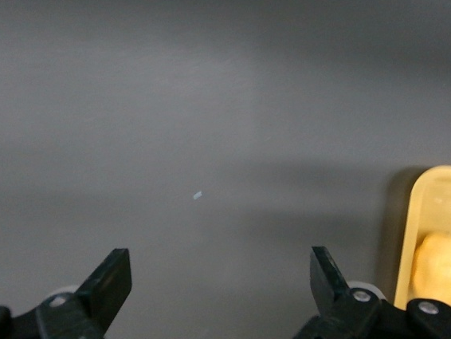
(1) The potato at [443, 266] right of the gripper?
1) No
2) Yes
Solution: 2)
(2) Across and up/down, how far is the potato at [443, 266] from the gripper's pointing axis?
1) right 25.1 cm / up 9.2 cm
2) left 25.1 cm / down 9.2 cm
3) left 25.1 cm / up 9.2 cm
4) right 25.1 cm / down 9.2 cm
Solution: 4)
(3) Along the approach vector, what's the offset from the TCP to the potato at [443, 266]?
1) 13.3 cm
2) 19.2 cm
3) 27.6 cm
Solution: 2)
